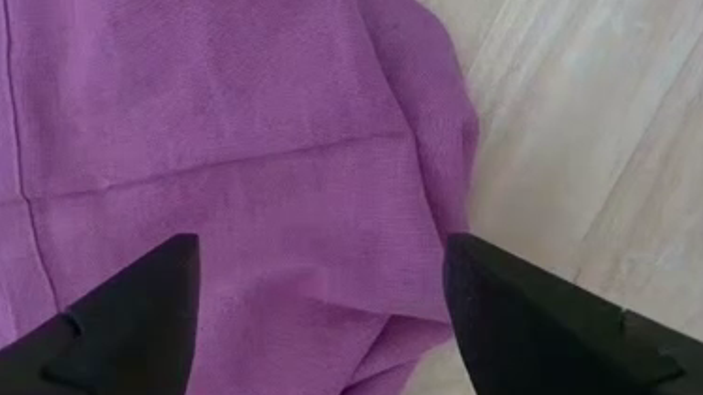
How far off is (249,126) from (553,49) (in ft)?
0.28

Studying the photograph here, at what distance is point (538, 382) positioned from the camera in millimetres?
81

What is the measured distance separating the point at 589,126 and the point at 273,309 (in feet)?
0.32

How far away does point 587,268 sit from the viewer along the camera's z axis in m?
0.17

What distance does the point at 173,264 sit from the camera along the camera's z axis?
8.9cm

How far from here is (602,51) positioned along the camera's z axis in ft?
0.55

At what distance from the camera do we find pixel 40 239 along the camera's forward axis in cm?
16.7

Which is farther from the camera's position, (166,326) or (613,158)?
(613,158)

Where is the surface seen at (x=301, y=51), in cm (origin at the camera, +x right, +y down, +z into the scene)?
(-1.3, -3.7, 15.2)

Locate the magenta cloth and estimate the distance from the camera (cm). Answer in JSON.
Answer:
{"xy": [194, 136], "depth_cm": 16.1}

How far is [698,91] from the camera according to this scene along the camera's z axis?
0.16 meters

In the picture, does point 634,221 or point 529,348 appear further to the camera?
point 634,221

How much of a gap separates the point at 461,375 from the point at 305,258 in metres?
0.06

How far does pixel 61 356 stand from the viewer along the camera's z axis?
0.06 m

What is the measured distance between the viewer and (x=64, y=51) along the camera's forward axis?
161 mm

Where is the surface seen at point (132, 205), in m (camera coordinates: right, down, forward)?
(-0.062, 0.002, 0.167)

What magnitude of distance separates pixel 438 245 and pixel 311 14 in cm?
6.6
